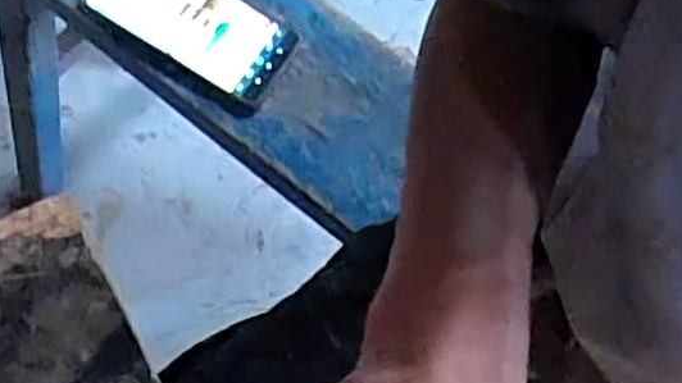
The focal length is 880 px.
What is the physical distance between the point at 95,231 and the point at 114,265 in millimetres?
79

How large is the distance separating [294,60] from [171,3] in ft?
0.35

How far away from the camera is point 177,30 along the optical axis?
2.216ft

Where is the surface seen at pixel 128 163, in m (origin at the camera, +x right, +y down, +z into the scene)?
(-0.275, -0.036, 1.132)

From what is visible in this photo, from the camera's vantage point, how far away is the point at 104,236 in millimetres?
1099

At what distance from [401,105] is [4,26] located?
1.298 ft

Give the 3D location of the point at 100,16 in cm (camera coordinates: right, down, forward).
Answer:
(-18.6, -13.6, 67.0)

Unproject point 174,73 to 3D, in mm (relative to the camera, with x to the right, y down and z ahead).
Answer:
(-127, -90, 669)

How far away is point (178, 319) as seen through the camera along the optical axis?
105.5cm

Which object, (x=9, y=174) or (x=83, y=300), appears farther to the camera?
(x=9, y=174)

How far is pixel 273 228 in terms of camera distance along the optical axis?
1136mm

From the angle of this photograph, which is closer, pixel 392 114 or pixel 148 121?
pixel 392 114

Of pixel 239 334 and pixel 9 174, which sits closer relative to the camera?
pixel 239 334

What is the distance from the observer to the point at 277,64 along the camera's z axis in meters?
0.68

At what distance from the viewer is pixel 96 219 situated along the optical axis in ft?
3.65

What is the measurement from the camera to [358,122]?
0.66 m

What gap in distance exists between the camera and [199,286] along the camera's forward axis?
42.09 inches

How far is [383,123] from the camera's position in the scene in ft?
2.15

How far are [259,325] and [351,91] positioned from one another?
0.19 m

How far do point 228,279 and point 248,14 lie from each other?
469 mm

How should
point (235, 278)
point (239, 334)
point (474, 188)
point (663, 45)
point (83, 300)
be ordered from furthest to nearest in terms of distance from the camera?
point (235, 278) → point (239, 334) → point (83, 300) → point (474, 188) → point (663, 45)

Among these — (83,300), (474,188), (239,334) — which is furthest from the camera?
(239,334)

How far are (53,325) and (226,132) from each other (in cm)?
30.0
